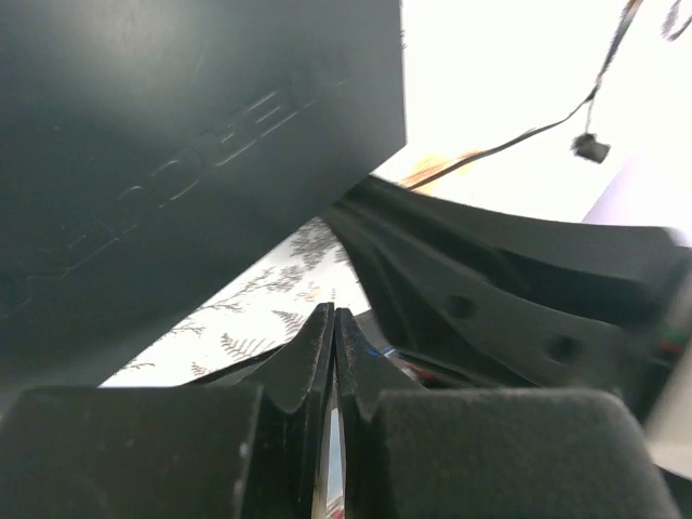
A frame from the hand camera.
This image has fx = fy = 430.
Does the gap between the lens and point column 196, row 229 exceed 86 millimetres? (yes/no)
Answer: Yes
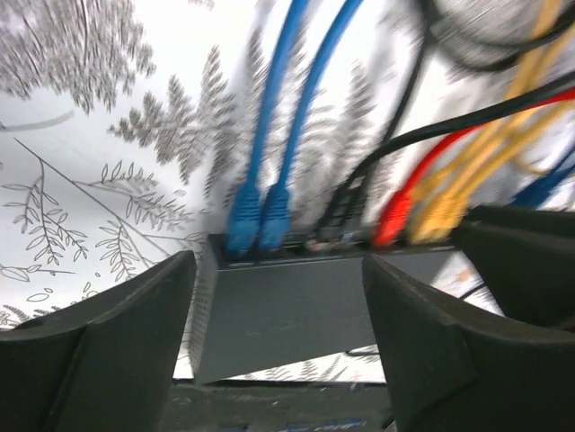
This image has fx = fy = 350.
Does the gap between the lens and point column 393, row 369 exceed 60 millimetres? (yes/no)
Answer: Yes
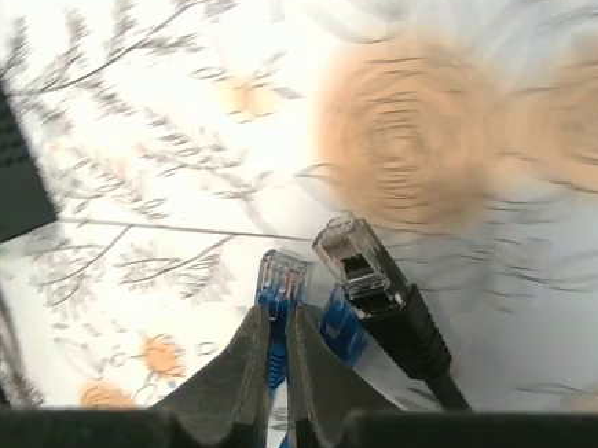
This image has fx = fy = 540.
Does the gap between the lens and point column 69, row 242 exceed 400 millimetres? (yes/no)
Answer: No
